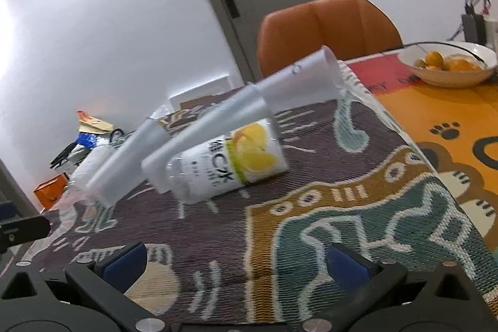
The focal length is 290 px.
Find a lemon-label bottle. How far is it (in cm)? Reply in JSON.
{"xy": [242, 157], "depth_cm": 28.5}
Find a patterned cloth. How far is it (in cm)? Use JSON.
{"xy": [242, 255], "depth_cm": 23.9}
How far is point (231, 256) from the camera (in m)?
0.24
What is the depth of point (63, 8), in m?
1.54
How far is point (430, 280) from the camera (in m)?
0.07
